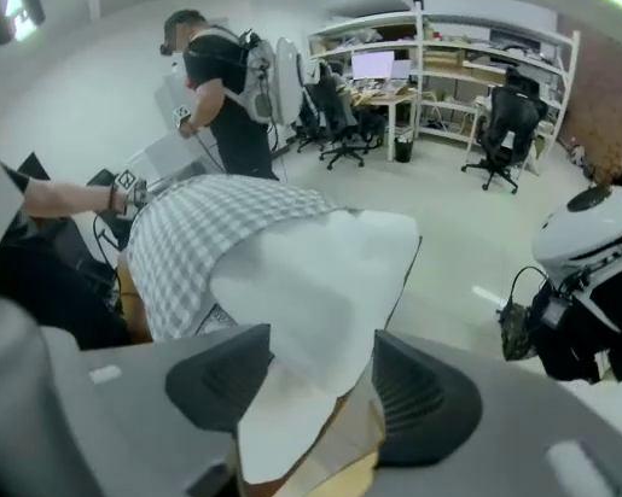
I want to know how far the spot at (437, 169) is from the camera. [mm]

approximately 1517 millimetres

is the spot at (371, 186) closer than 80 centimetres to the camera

no

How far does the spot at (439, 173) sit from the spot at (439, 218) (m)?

approximately 0.710 metres

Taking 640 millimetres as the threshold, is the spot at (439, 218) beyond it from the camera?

yes

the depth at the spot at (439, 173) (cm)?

approximately 147.1 centimetres

